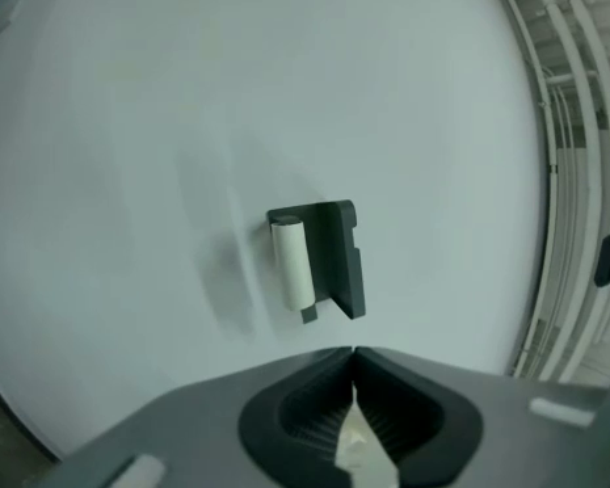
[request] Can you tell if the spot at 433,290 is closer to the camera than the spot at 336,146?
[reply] no
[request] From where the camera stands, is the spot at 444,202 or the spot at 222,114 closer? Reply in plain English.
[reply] The spot at 222,114.
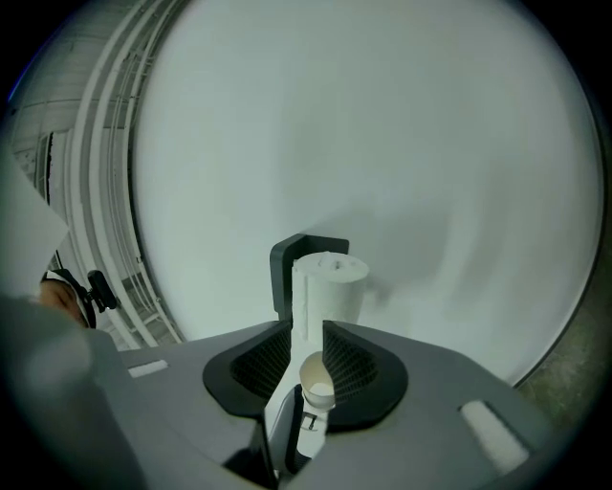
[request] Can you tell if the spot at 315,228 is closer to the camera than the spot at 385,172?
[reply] no
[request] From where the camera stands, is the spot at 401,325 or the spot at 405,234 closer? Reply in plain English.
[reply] The spot at 405,234.
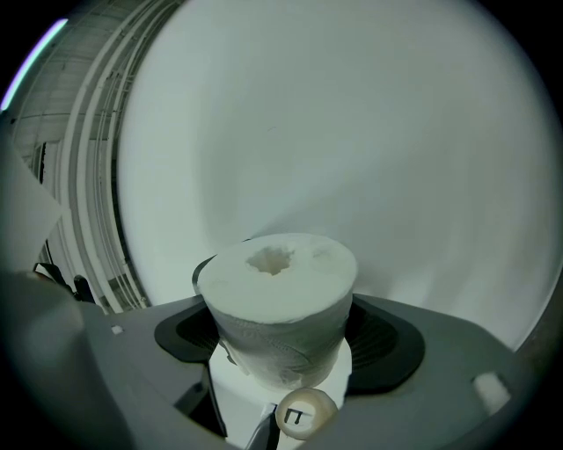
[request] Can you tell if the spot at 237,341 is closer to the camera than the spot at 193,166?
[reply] yes
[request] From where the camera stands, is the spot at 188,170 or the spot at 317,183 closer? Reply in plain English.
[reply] The spot at 317,183.
